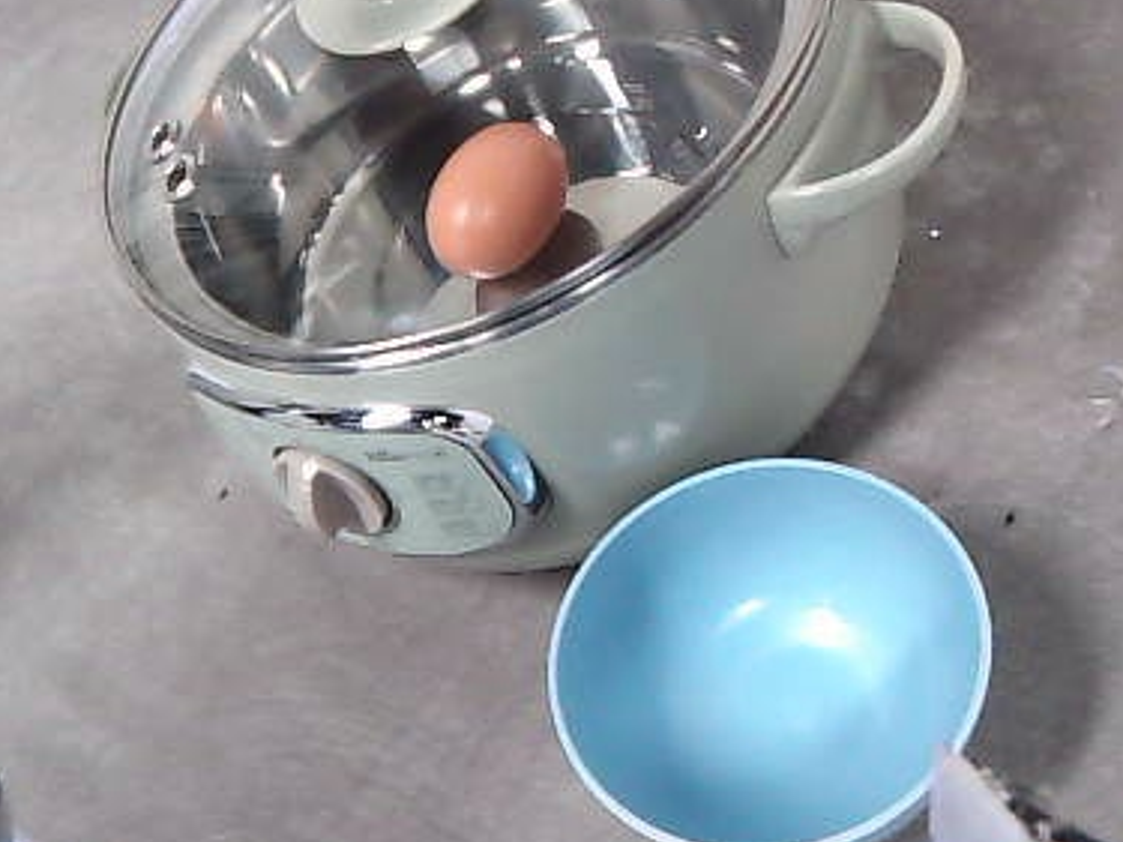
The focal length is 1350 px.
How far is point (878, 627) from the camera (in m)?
0.397
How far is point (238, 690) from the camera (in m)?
0.495
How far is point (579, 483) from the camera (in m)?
0.397
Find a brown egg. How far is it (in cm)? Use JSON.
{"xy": [495, 193], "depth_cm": 44.6}
